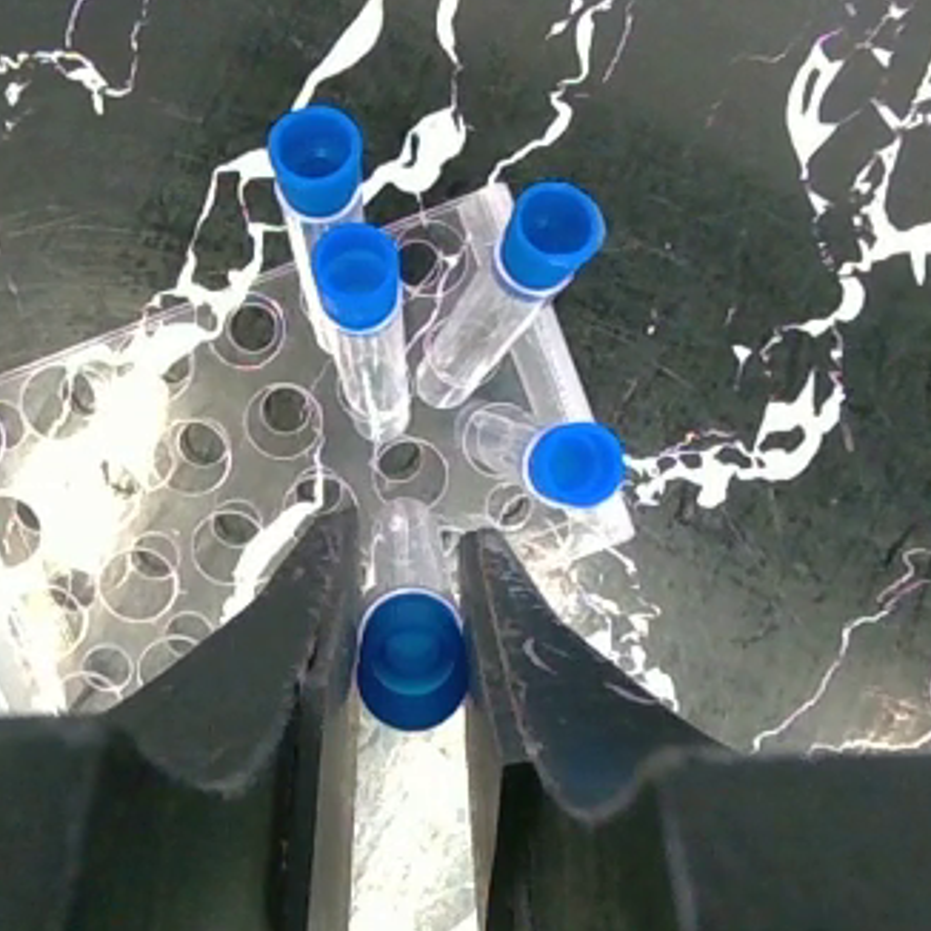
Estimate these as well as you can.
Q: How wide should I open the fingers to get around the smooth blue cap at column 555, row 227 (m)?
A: 0.018 m
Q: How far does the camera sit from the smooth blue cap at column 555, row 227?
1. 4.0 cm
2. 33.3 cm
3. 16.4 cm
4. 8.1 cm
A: 3
